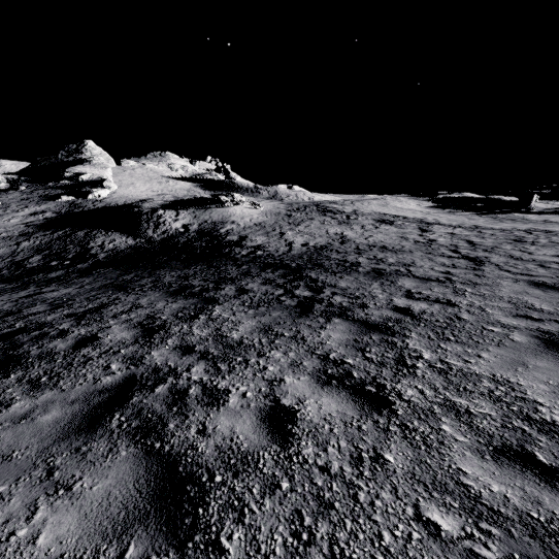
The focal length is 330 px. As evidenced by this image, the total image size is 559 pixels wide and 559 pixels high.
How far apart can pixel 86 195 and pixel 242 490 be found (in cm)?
5393

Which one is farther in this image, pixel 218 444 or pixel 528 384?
pixel 528 384

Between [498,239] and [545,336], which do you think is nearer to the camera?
[545,336]

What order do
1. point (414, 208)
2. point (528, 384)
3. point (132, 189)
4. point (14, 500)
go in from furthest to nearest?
1. point (132, 189)
2. point (414, 208)
3. point (528, 384)
4. point (14, 500)

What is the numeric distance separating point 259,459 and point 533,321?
5.46 m

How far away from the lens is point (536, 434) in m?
3.01

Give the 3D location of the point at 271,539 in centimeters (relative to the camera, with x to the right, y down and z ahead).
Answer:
(-5, 162, 207)

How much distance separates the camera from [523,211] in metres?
44.8

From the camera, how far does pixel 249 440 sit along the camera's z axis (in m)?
2.96

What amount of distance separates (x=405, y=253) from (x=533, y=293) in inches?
254

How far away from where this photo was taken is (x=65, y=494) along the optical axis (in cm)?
240

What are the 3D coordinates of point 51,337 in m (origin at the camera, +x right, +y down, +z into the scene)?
(-4.24, 1.08, 5.93)

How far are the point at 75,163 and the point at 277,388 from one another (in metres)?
77.6

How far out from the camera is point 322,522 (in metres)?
2.18

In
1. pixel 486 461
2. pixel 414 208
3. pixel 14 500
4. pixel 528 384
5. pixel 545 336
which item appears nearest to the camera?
pixel 14 500

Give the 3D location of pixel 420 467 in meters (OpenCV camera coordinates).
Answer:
(1.09, 1.46, 2.64)

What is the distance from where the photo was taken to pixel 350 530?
2.13 m

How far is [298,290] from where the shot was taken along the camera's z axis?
28.1 feet

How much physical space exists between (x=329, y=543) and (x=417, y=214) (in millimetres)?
39765

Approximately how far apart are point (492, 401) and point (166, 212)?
31.5 m

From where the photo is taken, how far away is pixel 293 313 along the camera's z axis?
21.9ft

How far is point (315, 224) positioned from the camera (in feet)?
89.9
